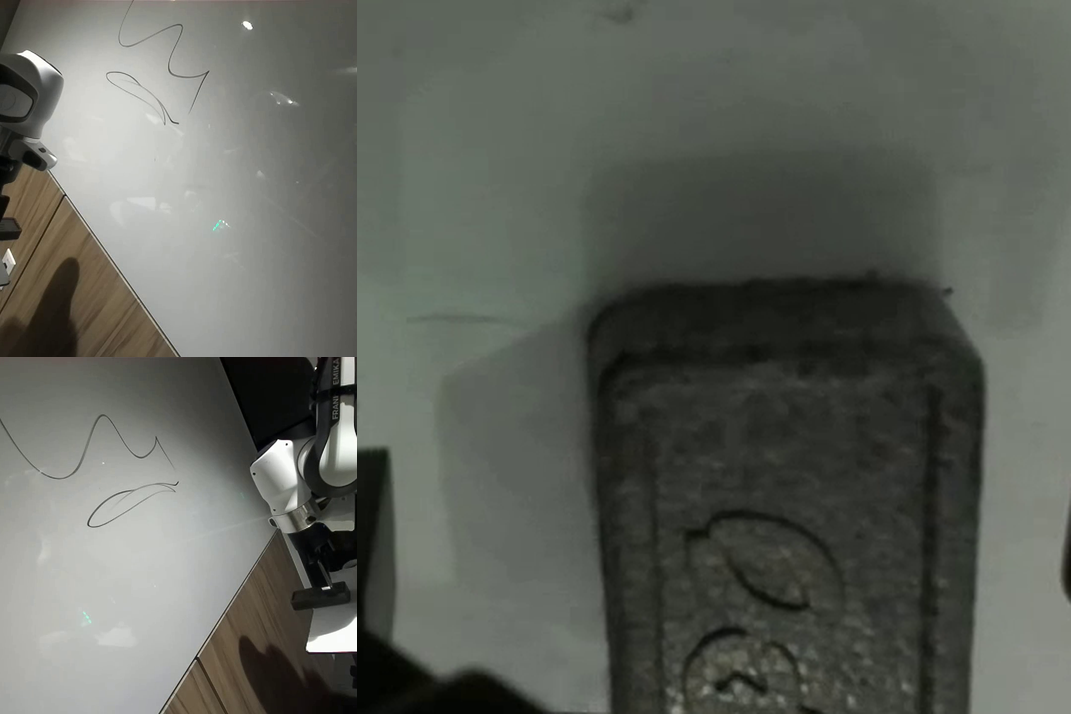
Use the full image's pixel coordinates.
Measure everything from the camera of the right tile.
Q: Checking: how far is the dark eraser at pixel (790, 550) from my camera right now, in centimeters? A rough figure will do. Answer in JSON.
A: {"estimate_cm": 16}
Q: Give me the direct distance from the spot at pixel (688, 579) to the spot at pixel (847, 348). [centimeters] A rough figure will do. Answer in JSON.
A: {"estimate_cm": 3}
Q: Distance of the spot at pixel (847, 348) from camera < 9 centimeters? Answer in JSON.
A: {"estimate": false}
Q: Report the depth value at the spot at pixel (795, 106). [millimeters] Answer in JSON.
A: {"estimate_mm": 181}
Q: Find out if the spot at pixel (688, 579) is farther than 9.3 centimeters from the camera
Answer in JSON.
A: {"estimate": true}
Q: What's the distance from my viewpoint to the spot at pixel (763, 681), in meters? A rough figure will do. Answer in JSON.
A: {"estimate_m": 0.16}
